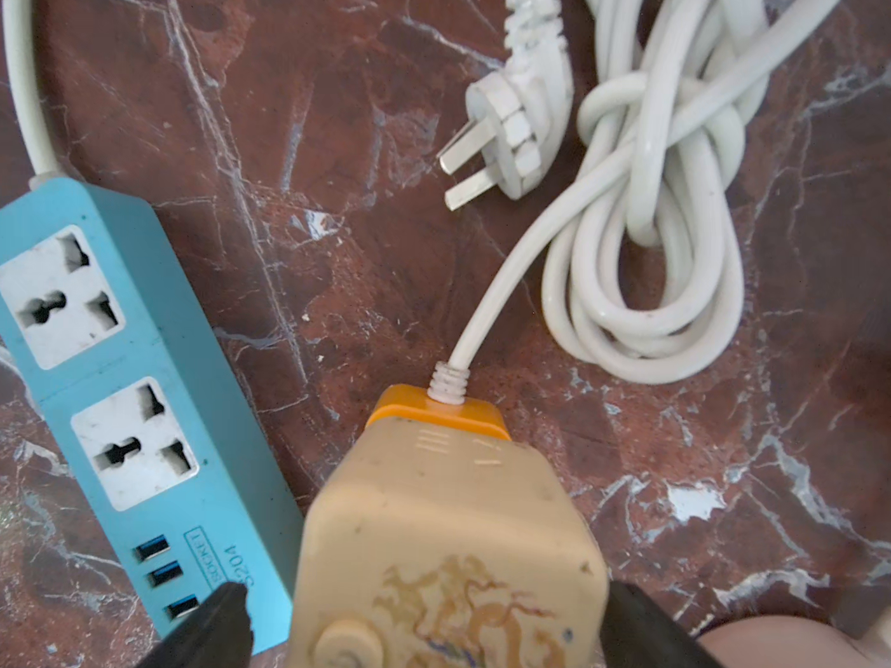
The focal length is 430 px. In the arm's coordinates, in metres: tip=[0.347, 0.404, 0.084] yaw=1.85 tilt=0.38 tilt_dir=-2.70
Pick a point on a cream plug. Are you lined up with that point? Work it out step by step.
Cream plug: pixel (442, 586)
Going straight down, the gripper lands at: (427, 601)
Offset right in the picture ≈ 0.004 m
Offset up in the picture ≈ 0.014 m
Picture right, in the arm's axes = (cos(yaw), sin(yaw)) = (cos(1.85), sin(1.85)) = (-0.276, 0.961)
Picture up, in the arm's axes = (-sin(yaw), cos(yaw)) = (-0.961, -0.276)
Move = offset right * picture right + offset up * picture up = 0.004 * (-0.276, 0.961) + 0.014 * (-0.961, -0.276) = (-0.015, 0.000) m
Target = tip + move = (0.347, 0.404) + (-0.015, 0.000) = (0.332, 0.404) m
Distance to move = sqrt((-0.015)^2 + 0.000^2) = 0.015 m
Lined up (within 0.02 m)? 0.015 < 0.02, so yes
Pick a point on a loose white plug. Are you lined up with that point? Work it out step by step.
Loose white plug: pixel (510, 131)
Going straight down, the gripper lands at: (427, 601)
Offset right in the picture ≈ 0.020 m
Offset up in the picture ≈ 0.108 m
Picture right, in the arm's axes = (cos(yaw), sin(yaw)) = (cos(1.85), sin(1.85)) = (-0.276, 0.961)
Picture up, in the arm's axes = (-sin(yaw), cos(yaw)) = (-0.961, -0.276)
Move = offset right * picture right + offset up * picture up = 0.020 * (-0.276, 0.961) + 0.108 * (-0.961, -0.276) = (-0.109, -0.011) m
Target = tip + move = (0.347, 0.404) + (-0.109, -0.011) = (0.238, 0.393) m
Distance to move = sqrt((-0.109)^2 + (-0.011)^2) = 0.110 m
Lined up (within 0.02 m)? 0.110 >= 0.02, so no
